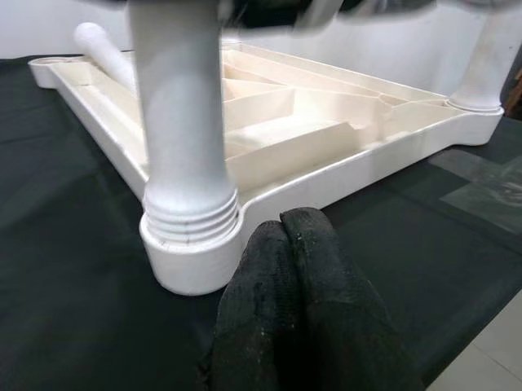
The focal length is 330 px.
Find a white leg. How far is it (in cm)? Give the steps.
Location: (477, 94)
Endpoints: (475, 50), (511, 67)
Span in the image = sqrt((511 - 475)**2 + (67 - 50)**2) = 40 px
Actual span ~ 3.5 cm
Distance from the camera = focal length * actual span / span in the image = 330 * 3.5 / 40 = 28.9 cm
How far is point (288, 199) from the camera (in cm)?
19.2
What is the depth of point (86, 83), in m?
0.424
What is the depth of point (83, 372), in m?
0.143
